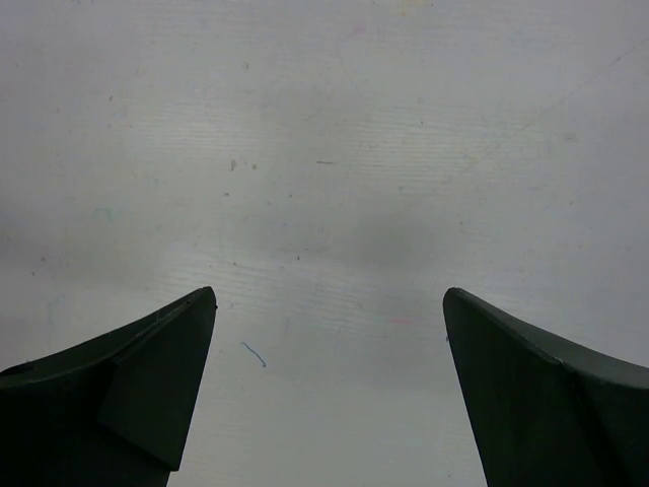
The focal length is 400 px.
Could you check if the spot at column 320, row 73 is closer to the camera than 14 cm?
no
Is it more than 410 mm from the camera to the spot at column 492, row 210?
no
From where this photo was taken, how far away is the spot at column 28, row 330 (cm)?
I'd estimate 31.2 cm.
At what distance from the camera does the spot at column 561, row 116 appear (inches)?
The spot at column 561, row 116 sits about 9.3 in away.
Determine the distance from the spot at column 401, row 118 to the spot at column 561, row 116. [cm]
It's about 9.5 cm.
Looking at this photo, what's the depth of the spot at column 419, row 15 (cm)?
About 23.9 cm from the camera.
